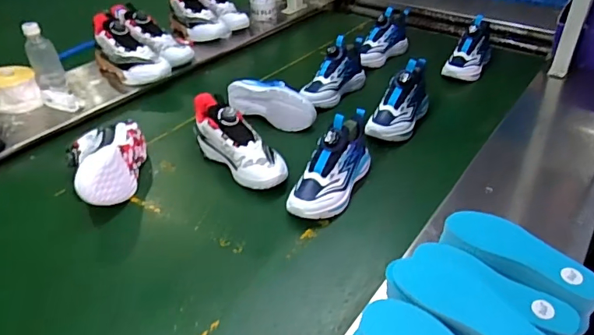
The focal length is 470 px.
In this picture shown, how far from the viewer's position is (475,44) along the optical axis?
3.813ft

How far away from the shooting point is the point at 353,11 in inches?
66.95

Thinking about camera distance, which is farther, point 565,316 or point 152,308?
point 152,308

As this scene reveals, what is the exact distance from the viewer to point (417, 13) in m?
1.54

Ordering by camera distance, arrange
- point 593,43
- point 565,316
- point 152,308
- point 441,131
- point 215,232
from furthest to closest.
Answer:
point 593,43, point 441,131, point 215,232, point 152,308, point 565,316

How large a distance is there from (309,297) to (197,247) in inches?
8.19

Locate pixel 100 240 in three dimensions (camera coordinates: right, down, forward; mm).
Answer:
(-320, 121, 800)

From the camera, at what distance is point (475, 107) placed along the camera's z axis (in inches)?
42.86

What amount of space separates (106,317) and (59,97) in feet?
2.08

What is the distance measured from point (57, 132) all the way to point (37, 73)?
164 mm

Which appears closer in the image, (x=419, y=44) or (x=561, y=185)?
(x=561, y=185)

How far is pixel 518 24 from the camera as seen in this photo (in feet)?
4.53

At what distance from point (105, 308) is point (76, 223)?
20.4cm

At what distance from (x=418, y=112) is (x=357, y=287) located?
48.1 cm

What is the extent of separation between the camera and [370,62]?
4.118 ft

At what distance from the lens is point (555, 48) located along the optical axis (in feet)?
3.62

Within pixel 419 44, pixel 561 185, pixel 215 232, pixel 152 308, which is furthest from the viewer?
pixel 419 44

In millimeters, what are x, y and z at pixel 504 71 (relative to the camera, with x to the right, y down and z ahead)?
(568, -262, 1231)

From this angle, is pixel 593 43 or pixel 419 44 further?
pixel 419 44

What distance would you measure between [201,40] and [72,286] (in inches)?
31.81

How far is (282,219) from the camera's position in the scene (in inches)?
31.61

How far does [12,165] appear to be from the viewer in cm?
97.3

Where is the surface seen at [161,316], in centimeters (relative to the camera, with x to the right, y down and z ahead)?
(-18.9, 21.1, 67.5)
